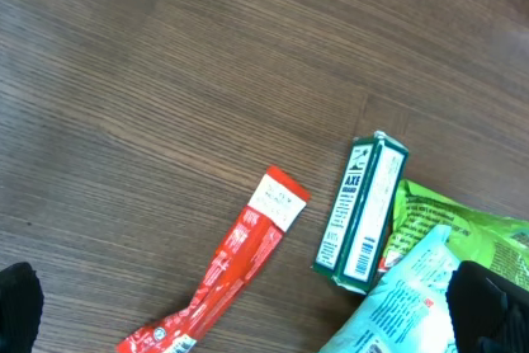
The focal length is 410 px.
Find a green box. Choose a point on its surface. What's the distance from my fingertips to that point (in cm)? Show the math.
Where the fingertips would meet: at (242, 285), depth ≈ 9.5 cm
Green box: at (360, 220), depth ≈ 25.2 cm
Ahead = object depth - fingertip depth = 25.2 - 9.5 = 15.7 cm
Right of the fingertips ≈ 7.1 cm
Down from the fingertips ≈ 1.6 cm
Total distance = √(ahead² + right² + down²) = √(15.7² + 7.1² + 1.6²) = 17.3 cm
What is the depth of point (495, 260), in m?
0.27
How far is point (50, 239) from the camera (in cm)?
23.7
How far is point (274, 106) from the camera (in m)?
0.28
